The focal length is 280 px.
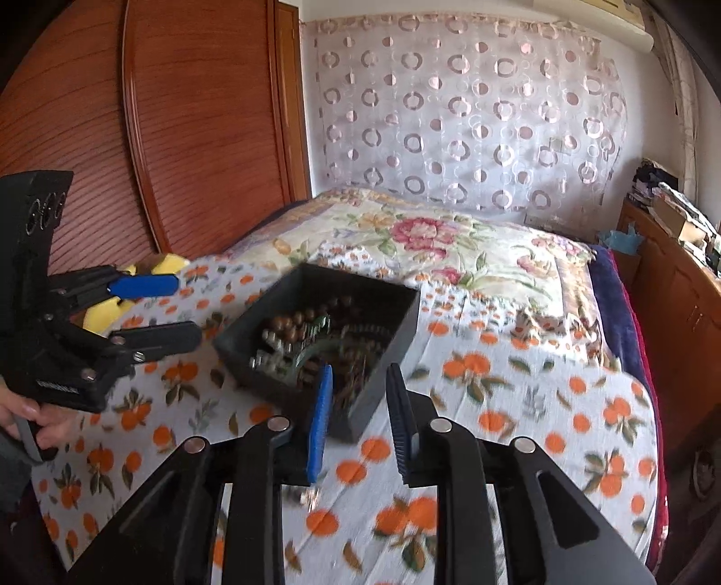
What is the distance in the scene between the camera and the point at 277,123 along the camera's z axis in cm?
105.4

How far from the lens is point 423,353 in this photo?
0.248m

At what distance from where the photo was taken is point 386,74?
145.3 cm

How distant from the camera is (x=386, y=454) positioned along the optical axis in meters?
0.176

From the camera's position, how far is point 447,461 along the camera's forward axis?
6.2 centimetres

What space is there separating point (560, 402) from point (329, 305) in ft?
0.791

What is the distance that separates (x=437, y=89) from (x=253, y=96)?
123.7 cm

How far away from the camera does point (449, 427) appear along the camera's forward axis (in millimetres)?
73

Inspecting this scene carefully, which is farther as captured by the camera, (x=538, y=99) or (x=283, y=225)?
(x=538, y=99)

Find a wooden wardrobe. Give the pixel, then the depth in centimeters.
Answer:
(180, 134), 66.6 centimeters

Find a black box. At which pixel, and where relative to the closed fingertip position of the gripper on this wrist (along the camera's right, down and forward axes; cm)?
[397,333], offset (2.5, -1.6, 6.3)

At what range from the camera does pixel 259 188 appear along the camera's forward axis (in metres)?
1.116

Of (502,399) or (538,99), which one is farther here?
(538,99)

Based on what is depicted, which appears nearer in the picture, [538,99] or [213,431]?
[213,431]

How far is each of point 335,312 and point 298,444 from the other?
0.673 ft

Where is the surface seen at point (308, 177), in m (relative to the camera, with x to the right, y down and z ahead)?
(-0.443, -1.104, 2.238)

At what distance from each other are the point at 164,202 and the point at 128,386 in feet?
2.516

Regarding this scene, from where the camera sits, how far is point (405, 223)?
113.0 centimetres

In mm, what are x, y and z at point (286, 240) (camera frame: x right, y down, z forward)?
(-257, -220, 938)
